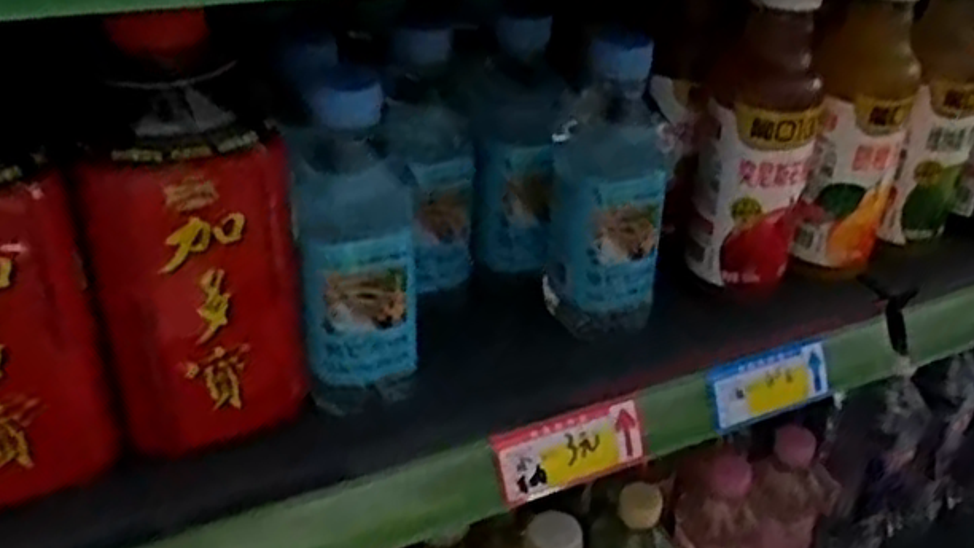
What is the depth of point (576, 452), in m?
0.55
